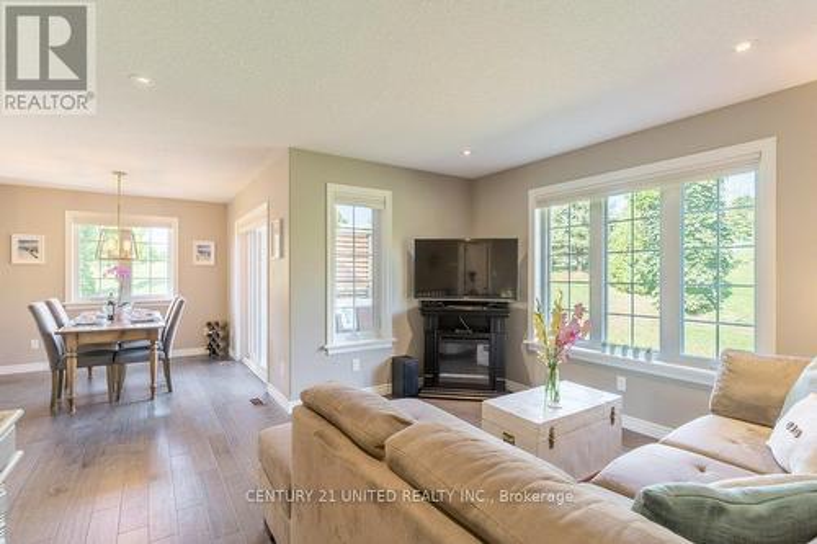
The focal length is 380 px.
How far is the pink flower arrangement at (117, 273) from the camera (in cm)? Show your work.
Edges: (105, 273), (132, 271)
Actual span ≈ 37.5 cm
Apparent span = √((132 − 105)² + (273 − 271)²) = 27 px
Distance = focal length × actual span ÷ apparent span = 380 × 37.5 ÷ 27 = 527.8 cm
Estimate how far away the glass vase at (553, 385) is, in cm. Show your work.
Edges: (552, 362), (552, 408)
Actual span ≈ 29.6 cm
Apparent span = 408 − 362 = 46 px
Distance = focal length × actual span ÷ apparent span = 380 × 29.6 ÷ 46 = 244.5 cm
